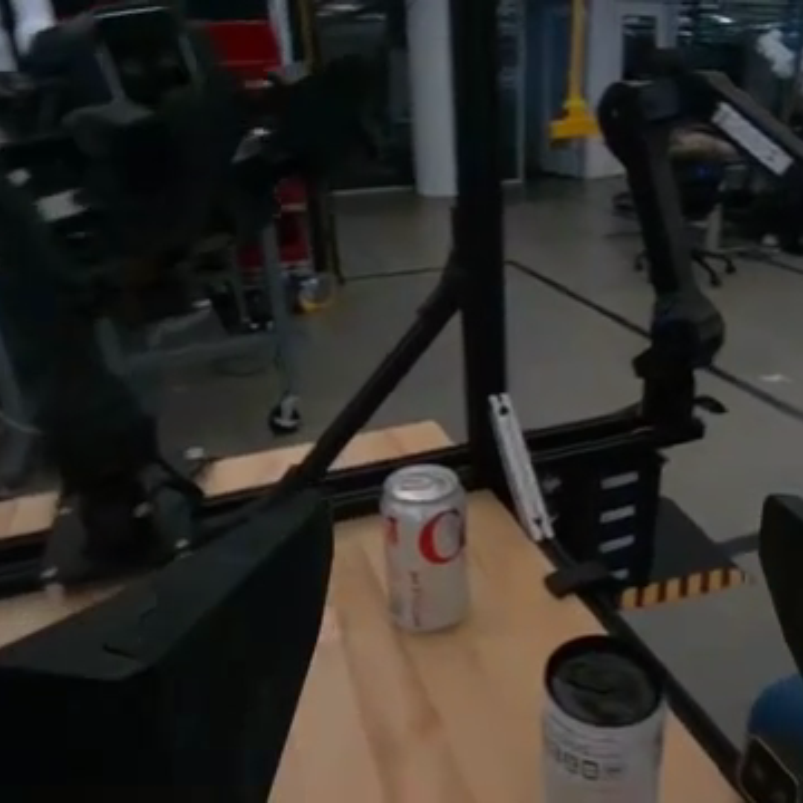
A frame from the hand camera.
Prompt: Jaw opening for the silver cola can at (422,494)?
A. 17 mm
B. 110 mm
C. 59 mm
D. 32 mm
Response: C

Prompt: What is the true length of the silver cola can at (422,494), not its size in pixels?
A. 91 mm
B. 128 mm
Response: B

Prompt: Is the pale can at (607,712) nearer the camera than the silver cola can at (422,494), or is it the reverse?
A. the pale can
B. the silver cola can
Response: A

